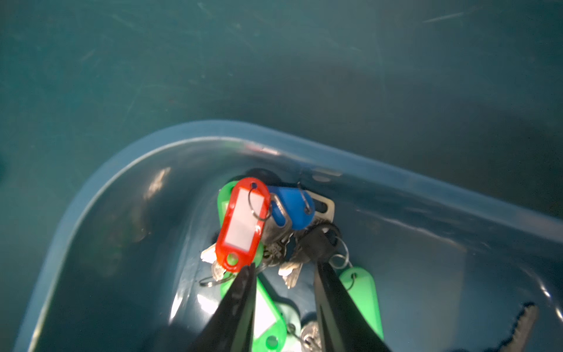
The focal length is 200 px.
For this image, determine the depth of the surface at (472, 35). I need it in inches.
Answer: About 4.9 in from the camera.
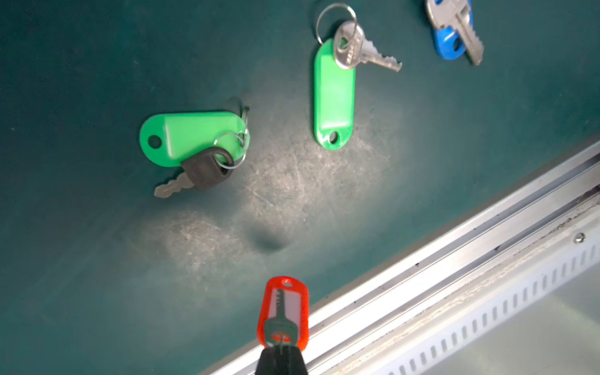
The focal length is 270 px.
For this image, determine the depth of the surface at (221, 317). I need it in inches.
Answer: About 6.4 in from the camera.
